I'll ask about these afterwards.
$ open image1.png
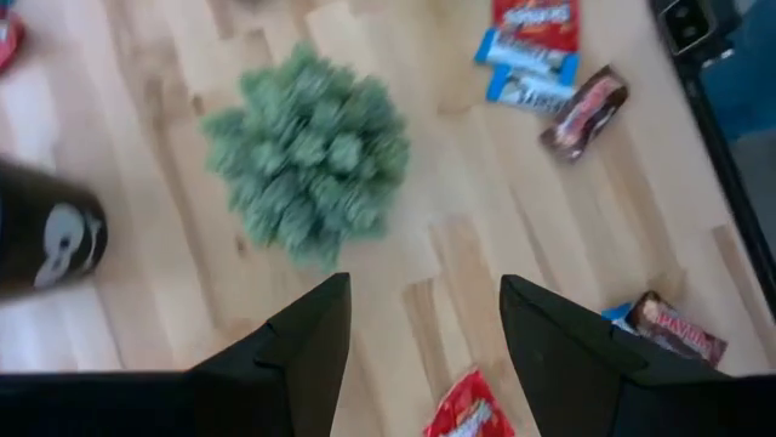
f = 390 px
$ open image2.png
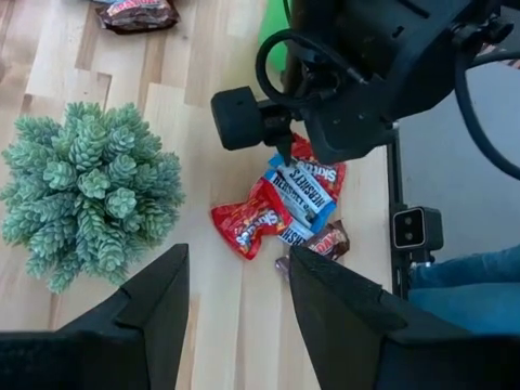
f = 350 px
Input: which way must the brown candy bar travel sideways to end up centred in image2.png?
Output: right
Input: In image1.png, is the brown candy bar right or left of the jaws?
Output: right
